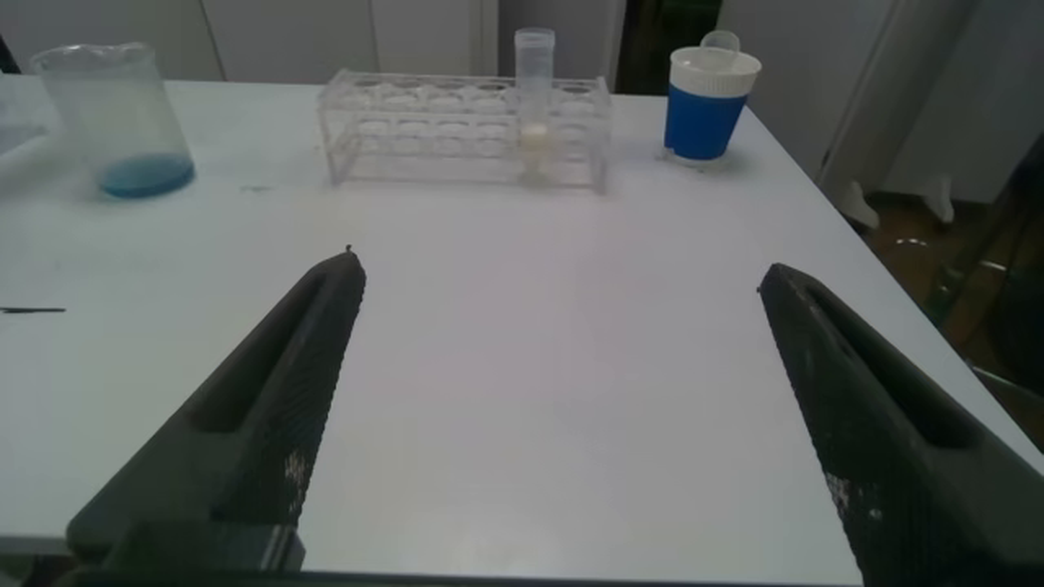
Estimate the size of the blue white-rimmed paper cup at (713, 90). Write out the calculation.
True span ≈ 9.6 cm
Endpoints: (708, 159), (717, 47)
Span in pixels = sqrt((717 - 708)^2 + (159 - 47)^2) = 112 px
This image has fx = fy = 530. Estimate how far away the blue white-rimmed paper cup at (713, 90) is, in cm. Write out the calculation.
Distance = focal length * true span / span in pixels = 530 * 9.6 / 112 = 45.4 cm
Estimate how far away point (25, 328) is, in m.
0.317
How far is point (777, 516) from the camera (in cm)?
23.8
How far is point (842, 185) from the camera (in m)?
1.652
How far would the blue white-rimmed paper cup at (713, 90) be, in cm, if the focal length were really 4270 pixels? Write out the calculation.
Distance = focal length * true span / span in pixels = 4270 * 9.6 / 112 = 366.0 cm
